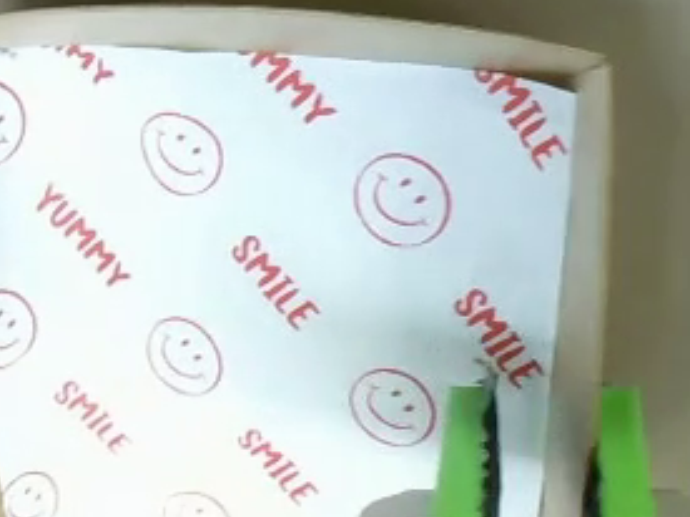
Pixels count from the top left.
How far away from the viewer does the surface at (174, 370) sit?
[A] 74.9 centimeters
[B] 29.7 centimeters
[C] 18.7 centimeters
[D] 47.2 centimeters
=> [C] 18.7 centimeters
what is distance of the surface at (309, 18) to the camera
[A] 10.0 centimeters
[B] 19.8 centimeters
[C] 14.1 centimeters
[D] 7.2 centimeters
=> [C] 14.1 centimeters
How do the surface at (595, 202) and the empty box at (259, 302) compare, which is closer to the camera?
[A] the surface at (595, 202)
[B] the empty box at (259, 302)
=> [A] the surface at (595, 202)
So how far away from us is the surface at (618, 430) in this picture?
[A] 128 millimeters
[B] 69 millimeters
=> [A] 128 millimeters
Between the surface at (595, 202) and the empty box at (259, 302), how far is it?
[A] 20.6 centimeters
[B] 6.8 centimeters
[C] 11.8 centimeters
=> [B] 6.8 centimeters
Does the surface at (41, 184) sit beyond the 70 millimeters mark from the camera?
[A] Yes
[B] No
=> [A] Yes
